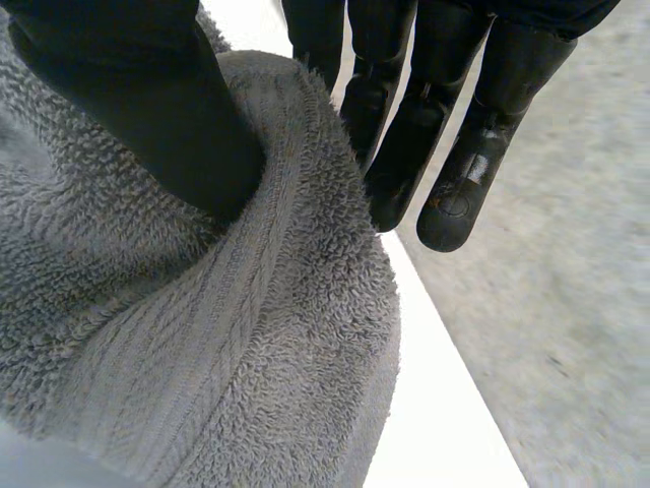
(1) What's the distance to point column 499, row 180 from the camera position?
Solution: 530 millimeters
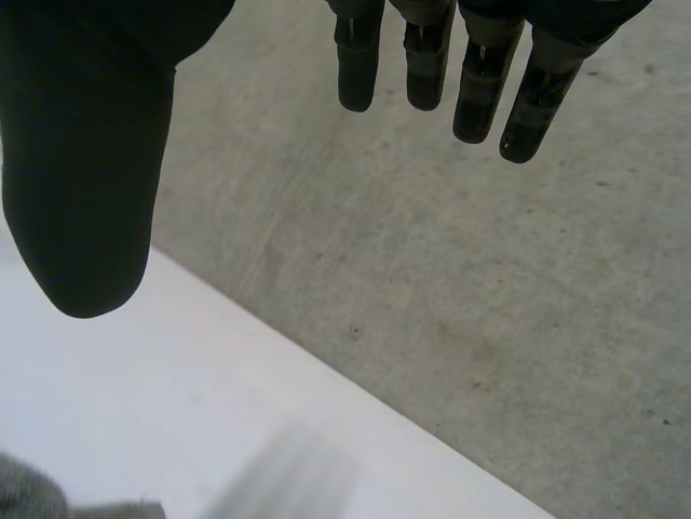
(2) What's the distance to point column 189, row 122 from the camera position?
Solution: 735 millimeters
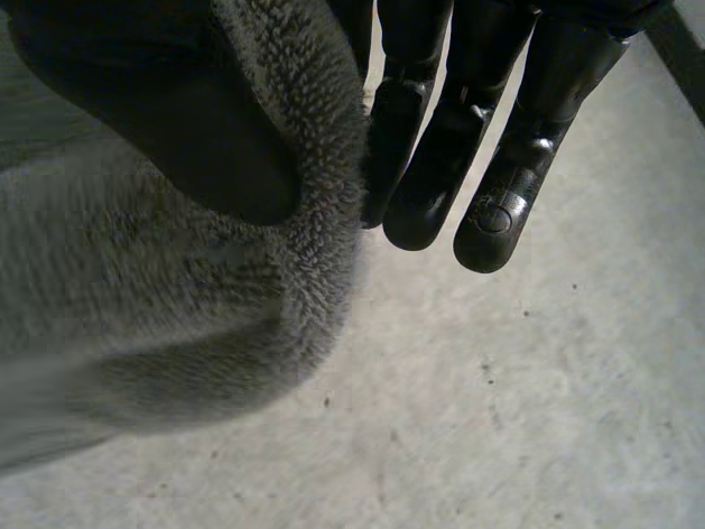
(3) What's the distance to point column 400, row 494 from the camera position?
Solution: 579 millimeters
